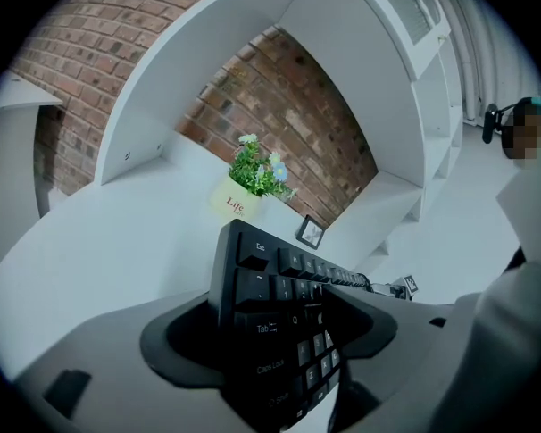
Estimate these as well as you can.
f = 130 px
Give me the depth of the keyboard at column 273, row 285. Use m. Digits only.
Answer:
0.096
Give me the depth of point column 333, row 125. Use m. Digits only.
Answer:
0.428
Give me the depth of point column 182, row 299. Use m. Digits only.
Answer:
0.073
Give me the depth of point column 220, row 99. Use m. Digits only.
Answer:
0.304
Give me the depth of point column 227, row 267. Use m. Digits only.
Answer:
0.086
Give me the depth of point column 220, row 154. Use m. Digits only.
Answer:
0.389
